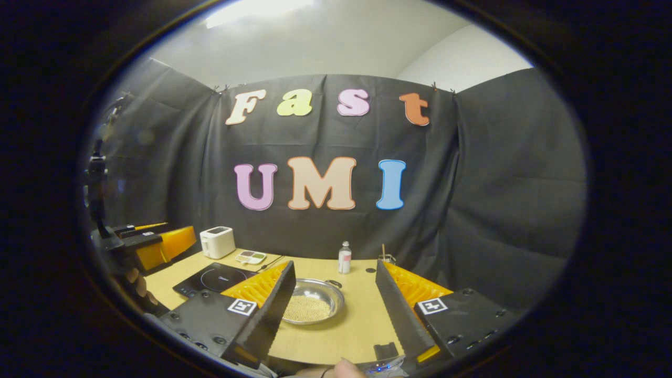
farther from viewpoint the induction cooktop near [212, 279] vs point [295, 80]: Point [295, 80].
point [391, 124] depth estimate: 86.7 centimeters.
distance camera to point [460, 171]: 81.4 centimeters.
